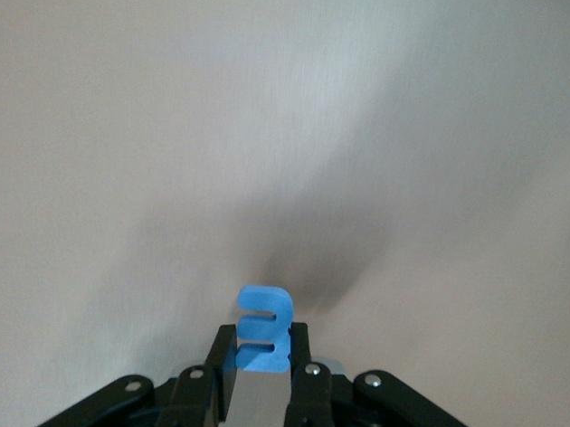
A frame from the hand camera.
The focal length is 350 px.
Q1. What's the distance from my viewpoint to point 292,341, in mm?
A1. 141

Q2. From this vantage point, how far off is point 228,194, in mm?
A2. 181

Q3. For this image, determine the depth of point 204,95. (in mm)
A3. 177

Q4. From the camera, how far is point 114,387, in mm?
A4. 108

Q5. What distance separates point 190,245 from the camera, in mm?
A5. 183

